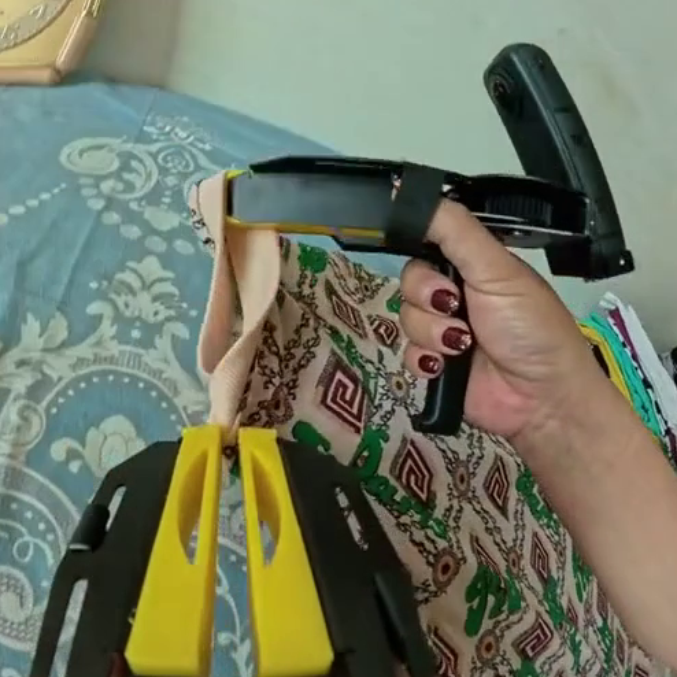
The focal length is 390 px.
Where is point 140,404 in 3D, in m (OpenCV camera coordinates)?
(-0.122, 0.038, 0.215)

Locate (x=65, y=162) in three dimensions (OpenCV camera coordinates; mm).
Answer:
(-281, -221, 347)

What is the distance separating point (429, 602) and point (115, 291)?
337 millimetres

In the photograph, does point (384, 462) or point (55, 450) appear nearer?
point (55, 450)

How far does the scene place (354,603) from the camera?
0.064m

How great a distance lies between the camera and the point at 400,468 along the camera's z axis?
0.992 feet

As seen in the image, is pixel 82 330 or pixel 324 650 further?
pixel 82 330

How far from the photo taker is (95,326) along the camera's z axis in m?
0.234

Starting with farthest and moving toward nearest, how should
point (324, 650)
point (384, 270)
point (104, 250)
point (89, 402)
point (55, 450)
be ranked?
point (384, 270) → point (104, 250) → point (89, 402) → point (55, 450) → point (324, 650)

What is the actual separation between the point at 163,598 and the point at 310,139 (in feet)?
2.804

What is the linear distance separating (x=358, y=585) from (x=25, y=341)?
0.813 feet

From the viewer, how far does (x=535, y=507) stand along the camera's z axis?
0.400 metres

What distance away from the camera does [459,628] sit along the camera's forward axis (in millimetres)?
242

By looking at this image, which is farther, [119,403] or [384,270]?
[384,270]

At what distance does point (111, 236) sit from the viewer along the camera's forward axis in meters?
0.303

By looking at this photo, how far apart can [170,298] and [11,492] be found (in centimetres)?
19.2

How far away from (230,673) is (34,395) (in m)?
0.198

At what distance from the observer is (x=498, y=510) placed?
0.353 meters

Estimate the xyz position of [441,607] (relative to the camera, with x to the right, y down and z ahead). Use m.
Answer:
(0.092, 0.193, 0.245)

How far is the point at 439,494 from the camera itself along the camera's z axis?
314 mm

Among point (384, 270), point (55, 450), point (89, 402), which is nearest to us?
point (55, 450)

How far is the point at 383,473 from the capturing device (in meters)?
0.286
